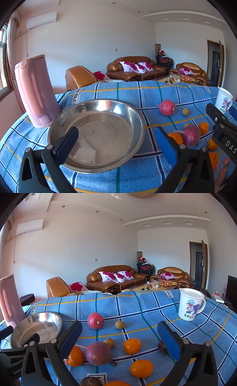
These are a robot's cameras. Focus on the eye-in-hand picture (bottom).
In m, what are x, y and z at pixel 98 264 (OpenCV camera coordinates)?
(-0.678, -0.971, 2.774)

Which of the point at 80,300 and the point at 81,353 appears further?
the point at 80,300

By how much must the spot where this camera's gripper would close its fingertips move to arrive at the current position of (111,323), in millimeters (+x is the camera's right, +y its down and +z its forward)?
(-25, 53, 155)

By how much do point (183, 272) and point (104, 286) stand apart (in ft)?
9.732

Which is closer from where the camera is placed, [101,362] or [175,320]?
[101,362]

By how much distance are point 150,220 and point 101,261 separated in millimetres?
2653

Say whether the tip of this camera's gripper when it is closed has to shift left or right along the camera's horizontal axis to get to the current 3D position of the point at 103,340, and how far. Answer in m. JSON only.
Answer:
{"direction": "left", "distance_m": 0.043}

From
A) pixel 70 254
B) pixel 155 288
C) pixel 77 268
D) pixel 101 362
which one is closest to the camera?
pixel 101 362

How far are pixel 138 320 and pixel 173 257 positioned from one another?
4030 millimetres

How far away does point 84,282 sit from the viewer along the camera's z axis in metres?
2.533

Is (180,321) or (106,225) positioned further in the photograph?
(106,225)

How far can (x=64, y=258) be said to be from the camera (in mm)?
1949

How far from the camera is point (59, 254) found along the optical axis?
1802 mm

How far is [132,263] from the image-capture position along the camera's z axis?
4006 millimetres

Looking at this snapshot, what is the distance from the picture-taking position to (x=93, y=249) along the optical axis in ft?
8.215

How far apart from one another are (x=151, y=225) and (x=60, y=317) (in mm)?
4498

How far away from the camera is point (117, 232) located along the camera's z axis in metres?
3.020

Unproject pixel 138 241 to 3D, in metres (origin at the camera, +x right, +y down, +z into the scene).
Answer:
(0.964, -2.774, 4.038)

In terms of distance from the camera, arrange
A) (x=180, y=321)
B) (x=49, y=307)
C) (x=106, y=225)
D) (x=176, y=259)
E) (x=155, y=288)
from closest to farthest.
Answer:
(x=180, y=321) < (x=49, y=307) < (x=155, y=288) < (x=106, y=225) < (x=176, y=259)

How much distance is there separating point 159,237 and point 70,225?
3661 mm

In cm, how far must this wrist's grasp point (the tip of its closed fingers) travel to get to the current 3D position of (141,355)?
10.9

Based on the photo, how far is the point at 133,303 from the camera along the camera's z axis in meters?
0.323

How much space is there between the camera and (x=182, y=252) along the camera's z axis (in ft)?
9.301

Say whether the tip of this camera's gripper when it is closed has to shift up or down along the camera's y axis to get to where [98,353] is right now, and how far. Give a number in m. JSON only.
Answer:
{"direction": "down", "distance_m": 0.063}

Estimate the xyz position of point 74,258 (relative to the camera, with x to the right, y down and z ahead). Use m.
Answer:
(-1.256, -1.003, 2.146)

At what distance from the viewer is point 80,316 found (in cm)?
29.7

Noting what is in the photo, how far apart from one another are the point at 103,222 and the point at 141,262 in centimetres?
232.9
